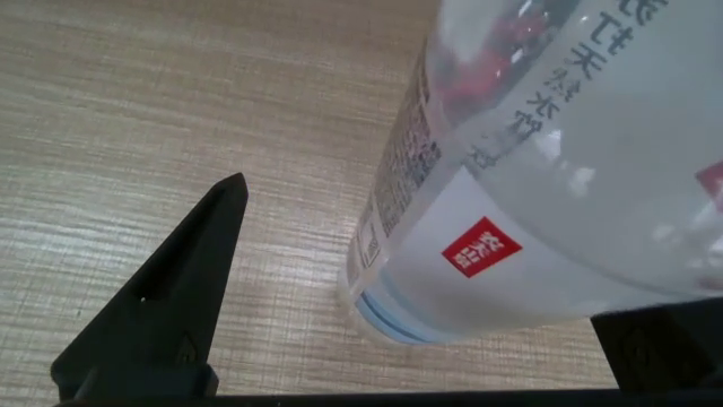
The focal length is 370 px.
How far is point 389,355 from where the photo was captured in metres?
0.175

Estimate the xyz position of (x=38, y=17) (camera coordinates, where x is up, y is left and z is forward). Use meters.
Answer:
(0.108, 0.189, 0.215)

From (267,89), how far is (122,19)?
10.0 cm

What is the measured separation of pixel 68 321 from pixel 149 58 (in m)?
0.151

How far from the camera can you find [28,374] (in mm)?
149

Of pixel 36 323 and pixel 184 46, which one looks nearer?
pixel 36 323

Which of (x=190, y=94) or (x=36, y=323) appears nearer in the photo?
(x=36, y=323)

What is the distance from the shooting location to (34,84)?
19.9 cm

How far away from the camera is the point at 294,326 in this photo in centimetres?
17.4

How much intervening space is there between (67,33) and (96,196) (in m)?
0.110

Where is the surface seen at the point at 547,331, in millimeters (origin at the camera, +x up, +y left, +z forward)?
(-69, -99, 193)

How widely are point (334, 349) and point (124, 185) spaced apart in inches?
5.27

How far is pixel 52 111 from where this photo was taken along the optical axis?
19.5 cm

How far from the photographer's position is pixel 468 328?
97 mm

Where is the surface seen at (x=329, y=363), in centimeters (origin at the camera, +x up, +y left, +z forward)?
(-7.5, 1.4, 17.0)

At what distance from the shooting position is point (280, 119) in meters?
0.219

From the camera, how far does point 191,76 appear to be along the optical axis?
21.9 cm

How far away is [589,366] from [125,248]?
0.240 metres

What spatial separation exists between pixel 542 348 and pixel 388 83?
181mm

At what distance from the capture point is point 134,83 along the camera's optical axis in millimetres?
211
